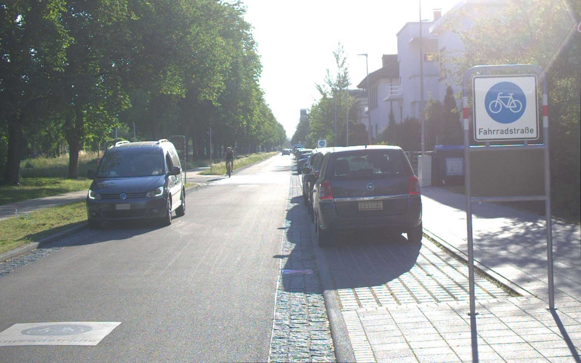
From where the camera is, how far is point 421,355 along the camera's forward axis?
7.96 metres

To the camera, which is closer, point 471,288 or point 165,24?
point 471,288

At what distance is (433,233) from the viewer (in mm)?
18124

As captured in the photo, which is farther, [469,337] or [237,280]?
[237,280]

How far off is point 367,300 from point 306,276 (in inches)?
101

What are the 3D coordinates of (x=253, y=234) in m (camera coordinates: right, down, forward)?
(-0.67, 1.06, 19.71)

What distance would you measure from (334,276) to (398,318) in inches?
146

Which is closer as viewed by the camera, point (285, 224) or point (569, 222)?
point (569, 222)

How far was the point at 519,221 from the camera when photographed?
19.4 meters

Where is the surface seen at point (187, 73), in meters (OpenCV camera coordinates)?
(-4.41, -4.55, 45.35)

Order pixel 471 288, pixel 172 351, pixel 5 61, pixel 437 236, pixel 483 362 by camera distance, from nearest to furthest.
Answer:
1. pixel 483 362
2. pixel 172 351
3. pixel 471 288
4. pixel 437 236
5. pixel 5 61

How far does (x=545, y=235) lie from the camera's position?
1643 centimetres

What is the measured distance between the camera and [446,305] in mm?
10109

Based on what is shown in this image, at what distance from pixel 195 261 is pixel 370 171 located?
323cm

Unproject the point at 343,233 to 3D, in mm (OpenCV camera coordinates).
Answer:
(907, 912, 17157)

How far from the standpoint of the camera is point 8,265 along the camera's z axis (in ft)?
51.2

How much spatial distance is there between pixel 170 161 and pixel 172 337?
618 inches

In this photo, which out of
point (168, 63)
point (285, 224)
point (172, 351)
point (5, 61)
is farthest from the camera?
point (168, 63)

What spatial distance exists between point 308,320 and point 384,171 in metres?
6.77

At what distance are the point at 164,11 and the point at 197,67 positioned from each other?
284 cm

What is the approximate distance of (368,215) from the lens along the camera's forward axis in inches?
646

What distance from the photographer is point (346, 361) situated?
7.88m

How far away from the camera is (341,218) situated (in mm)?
16366
